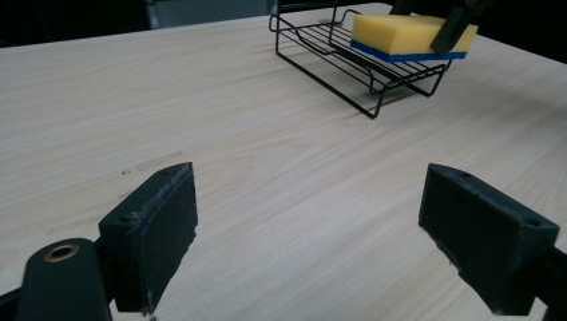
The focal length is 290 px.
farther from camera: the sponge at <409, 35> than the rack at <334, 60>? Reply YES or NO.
NO
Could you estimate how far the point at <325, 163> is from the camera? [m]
Roughly 0.262 meters from the viewpoint.
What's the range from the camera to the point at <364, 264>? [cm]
Estimated at 19.2 centimeters.
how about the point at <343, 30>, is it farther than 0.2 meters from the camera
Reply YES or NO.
YES
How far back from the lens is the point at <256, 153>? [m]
The camera is 0.265 meters from the point at <256, 153>.
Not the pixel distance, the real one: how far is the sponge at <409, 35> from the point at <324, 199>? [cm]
Around 17.6 centimeters, point to point.
